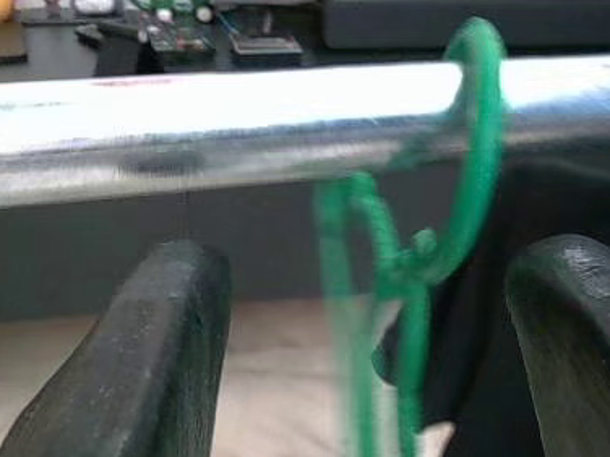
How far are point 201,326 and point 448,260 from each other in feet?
0.203

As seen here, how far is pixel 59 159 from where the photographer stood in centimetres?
12.4

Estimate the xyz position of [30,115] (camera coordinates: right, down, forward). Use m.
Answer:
(-0.050, -0.021, 0.122)

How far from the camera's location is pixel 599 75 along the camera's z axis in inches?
5.80

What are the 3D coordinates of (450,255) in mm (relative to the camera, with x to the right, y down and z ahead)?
(28, 5, 125)

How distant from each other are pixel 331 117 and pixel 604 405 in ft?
0.267

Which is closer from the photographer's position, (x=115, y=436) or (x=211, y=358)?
(x=115, y=436)

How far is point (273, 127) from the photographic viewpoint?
132 mm

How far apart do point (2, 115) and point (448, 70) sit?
8.9cm

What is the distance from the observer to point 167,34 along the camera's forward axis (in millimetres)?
943

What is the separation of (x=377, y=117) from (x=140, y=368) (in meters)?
0.086

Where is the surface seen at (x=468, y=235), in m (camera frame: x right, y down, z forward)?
(0.030, 0.001, 0.122)

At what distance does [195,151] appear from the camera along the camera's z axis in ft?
0.427

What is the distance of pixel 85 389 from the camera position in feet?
0.205

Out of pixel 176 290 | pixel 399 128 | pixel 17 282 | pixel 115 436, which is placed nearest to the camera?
pixel 115 436

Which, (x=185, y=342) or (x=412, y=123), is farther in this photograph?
(x=412, y=123)

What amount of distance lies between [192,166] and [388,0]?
33.67 inches

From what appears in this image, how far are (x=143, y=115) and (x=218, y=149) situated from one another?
0.051 ft

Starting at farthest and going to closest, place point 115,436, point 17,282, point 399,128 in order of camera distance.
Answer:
point 17,282
point 399,128
point 115,436

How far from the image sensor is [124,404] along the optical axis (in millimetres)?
61

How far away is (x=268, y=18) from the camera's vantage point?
3.254 feet

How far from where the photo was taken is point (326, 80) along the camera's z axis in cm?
13.6

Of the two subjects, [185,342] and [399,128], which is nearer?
[185,342]
